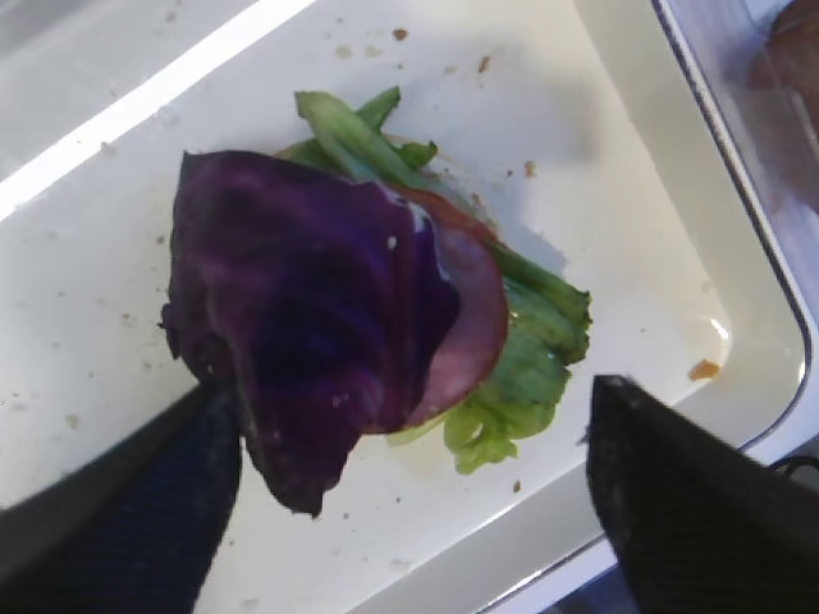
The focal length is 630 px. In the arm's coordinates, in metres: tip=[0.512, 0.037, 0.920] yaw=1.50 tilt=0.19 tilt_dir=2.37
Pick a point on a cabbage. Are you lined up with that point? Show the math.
Cabbage: at (309, 321)
Spot straight below the gripper: (399, 369)
Offset right in the picture ≈ -0.020 m
Offset up in the picture ≈ 0.013 m
Picture right, in the arm's axes = (cos(yaw), sin(yaw)) = (cos(1.50), sin(1.50)) = (0.071, 0.997)
Picture up, in the arm's axes = (-sin(yaw), cos(yaw)) = (-0.997, 0.071)
Move = offset right × picture right + offset up × picture up = -0.020 × (0.071, 0.997) + 0.013 × (-0.997, 0.071) = (-0.014, -0.019) m
New position = tip + move = (0.512, 0.037) + (-0.014, -0.019) = (0.498, 0.018) m
Length of the move = √((-0.014)² + (-0.019)²) = 0.024 m
Lined up (within 0.02 m)? 0.024 ≥ 0.02, so no
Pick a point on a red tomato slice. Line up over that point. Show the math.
Red tomato slice: at (467, 326)
Spot straight below the gripper: (399, 369)
Offset right in the picture ≈ 0.017 m
Offset up in the picture ≈ 0.008 m
Picture right, in the arm's axes = (cos(yaw), sin(yaw)) = (cos(1.50), sin(1.50)) = (0.071, 0.997)
Picture up, in the arm's axes = (-sin(yaw), cos(yaw)) = (-0.997, 0.071)
Move = offset right × picture right + offset up × picture up = 0.017 × (0.071, 0.997) + 0.008 × (-0.997, 0.071) = (-0.007, 0.018) m
New position = tip + move = (0.512, 0.037) + (-0.007, 0.018) = (0.505, 0.055) m
Length of the move = √((-0.007)² + 0.018²) = 0.019 m
Lined up before moving (within 0.02 m)? 0.019 < 0.02, so yes
